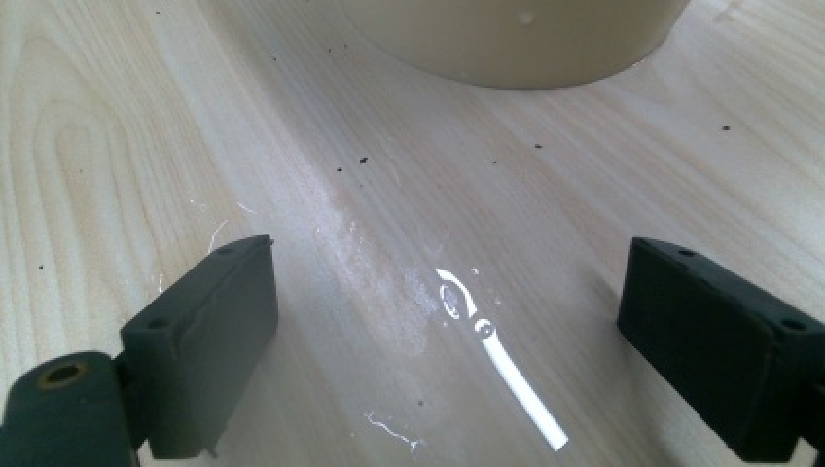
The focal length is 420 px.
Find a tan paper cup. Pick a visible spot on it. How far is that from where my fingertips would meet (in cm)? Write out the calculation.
Where the fingertips would meet: at (445, 257), depth ≈ 11.2 cm
Tan paper cup: at (491, 43), depth ≈ 12.4 cm
Forward = object depth - fingertip depth = 12.4 - 11.2 = 1.2 cm
Right of the fingertips ≈ 1.5 cm
Down from the fingertips ≈ -6.2 cm
Straight-line distance = √(forward² + right² + down²) = √(1.2² + 1.5² + (-6.2)²) = 6.5 cm
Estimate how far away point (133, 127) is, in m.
0.131
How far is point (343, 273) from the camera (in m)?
0.107
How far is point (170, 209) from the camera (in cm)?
11.6
